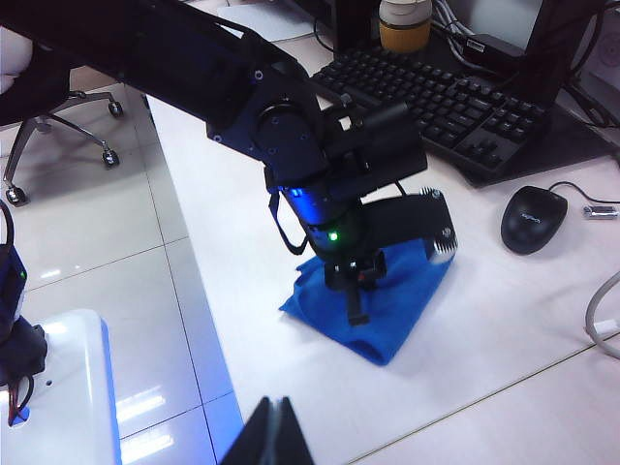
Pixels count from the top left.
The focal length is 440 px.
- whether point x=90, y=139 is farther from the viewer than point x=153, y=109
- yep
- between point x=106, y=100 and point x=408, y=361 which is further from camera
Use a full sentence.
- In terms of distance to the camera, between point x=106, y=100 and point x=408, y=361 the larger belongs to point x=106, y=100.
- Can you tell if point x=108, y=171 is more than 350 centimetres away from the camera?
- nope
